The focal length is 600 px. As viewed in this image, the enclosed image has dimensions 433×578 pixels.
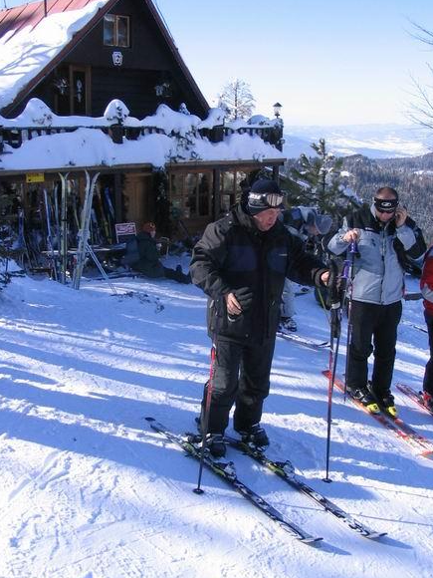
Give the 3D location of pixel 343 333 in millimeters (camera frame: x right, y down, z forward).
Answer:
(1810, 629, 8448)

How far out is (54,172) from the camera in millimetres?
12703

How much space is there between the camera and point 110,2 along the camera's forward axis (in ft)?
47.9

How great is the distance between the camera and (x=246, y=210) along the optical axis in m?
3.74

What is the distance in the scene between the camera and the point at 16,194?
13.1 m

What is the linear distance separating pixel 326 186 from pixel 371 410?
17.2m

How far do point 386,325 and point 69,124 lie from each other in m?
9.91

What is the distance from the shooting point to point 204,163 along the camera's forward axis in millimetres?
15889

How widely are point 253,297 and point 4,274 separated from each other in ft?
16.9

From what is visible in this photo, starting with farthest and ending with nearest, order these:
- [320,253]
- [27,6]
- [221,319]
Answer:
[27,6] > [320,253] > [221,319]

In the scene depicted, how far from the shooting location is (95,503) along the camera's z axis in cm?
330

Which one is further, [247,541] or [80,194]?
[80,194]

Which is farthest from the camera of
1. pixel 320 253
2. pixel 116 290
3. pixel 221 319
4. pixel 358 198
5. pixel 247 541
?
pixel 358 198

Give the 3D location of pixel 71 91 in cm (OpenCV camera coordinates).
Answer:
(-377, -512, 1541)

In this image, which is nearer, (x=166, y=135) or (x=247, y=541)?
(x=247, y=541)

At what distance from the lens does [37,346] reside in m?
6.14

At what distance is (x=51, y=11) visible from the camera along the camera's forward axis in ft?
54.3

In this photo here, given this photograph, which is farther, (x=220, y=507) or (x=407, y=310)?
(x=407, y=310)

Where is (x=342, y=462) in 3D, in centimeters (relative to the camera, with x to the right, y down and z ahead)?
(87, 120, 411)

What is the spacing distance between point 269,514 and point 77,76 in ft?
48.3

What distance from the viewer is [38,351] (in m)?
5.97

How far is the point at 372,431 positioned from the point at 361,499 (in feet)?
3.70

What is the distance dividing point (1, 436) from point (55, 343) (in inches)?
93.3
